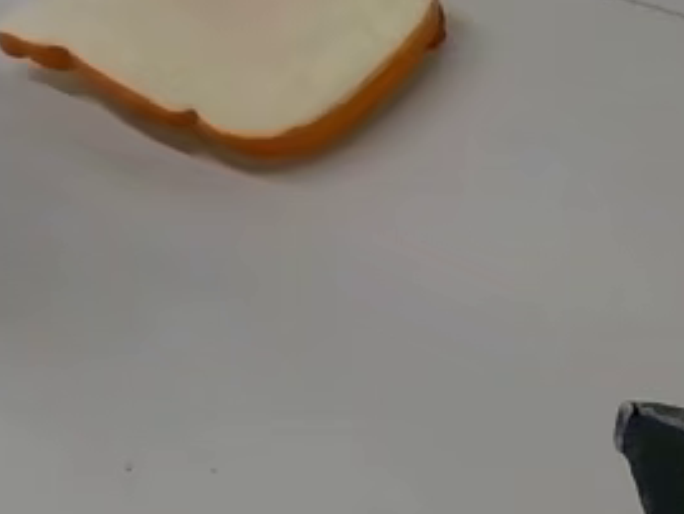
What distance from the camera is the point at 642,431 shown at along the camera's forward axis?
0.102 meters

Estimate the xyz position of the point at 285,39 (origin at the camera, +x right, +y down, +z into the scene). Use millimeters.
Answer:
(-20, -73, 346)

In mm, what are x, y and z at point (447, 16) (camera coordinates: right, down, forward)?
(36, -84, 371)

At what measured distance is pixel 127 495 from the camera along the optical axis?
22.5 cm

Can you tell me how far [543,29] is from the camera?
1.175ft

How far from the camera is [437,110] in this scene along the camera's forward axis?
332mm

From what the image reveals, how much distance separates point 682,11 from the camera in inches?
14.03

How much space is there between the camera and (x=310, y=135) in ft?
1.046

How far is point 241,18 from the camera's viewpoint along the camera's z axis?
36.0 centimetres

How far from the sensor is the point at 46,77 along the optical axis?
37.2 cm

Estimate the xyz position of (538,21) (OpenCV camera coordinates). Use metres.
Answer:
(0.065, -0.079, 0.361)

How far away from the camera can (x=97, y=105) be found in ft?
1.168
